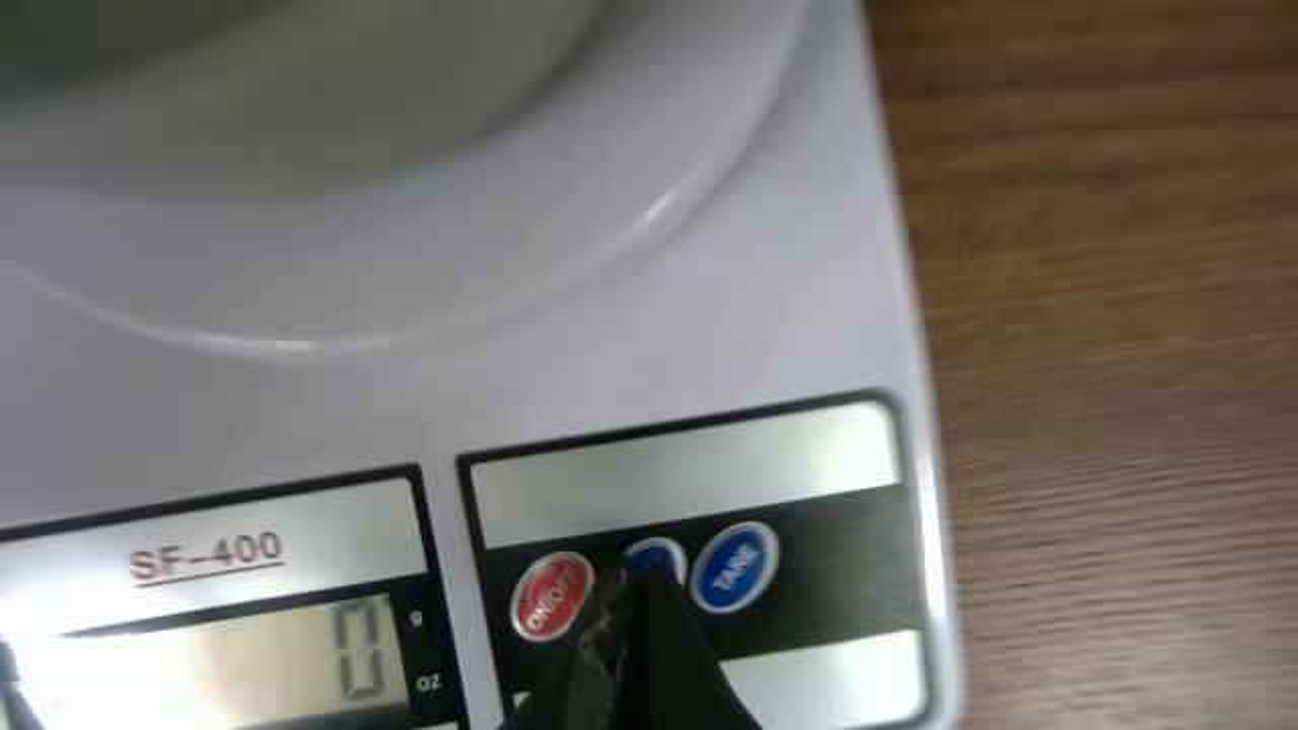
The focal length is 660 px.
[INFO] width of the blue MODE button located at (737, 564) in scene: 12mm
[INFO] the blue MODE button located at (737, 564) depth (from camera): 103mm
